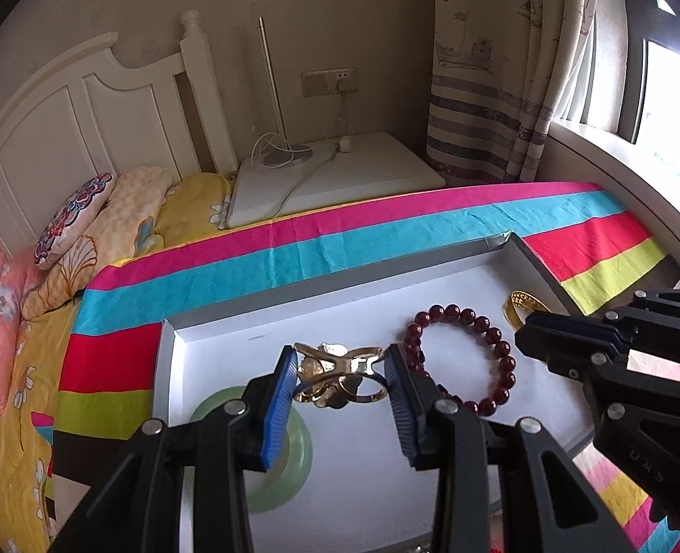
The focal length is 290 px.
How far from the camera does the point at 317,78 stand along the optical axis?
749 millimetres

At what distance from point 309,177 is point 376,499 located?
2.261 ft

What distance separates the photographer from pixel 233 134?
0.81 m

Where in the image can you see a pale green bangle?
(292,460)

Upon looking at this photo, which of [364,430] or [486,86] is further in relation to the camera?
[486,86]

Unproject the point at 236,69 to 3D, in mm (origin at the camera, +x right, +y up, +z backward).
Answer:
(-319, 643, -668)

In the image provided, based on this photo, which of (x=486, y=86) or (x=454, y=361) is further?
(x=486, y=86)

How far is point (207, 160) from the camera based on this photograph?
32.50 inches

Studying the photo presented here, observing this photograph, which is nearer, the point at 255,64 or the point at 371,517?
the point at 371,517

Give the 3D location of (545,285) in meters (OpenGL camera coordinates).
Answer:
(0.161, -0.006, -0.182)

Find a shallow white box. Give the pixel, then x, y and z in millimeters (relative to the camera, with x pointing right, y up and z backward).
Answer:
(343,279), at (2, -2, -203)

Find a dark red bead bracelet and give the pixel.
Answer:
(462, 349)

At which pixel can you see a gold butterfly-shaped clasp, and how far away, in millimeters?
[338, 372], 102 millimeters

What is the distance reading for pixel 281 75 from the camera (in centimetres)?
72.0

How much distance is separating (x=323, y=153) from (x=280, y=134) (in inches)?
6.01

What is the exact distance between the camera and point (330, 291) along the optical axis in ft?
0.67

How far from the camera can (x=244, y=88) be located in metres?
0.72

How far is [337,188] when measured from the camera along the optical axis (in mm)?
633

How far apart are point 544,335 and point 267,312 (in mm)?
176

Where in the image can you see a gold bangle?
(521,304)

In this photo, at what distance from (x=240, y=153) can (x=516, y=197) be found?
2.788ft

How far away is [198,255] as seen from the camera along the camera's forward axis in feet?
0.92
